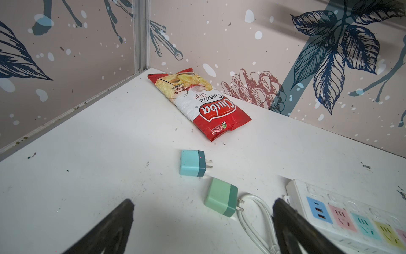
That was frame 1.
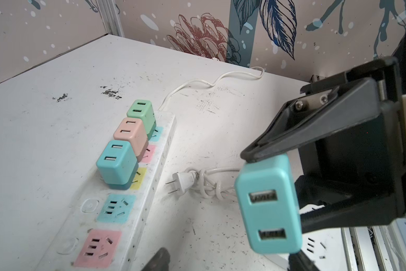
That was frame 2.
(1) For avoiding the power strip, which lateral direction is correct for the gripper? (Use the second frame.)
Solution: right
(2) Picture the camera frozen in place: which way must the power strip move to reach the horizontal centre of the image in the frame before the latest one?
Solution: left
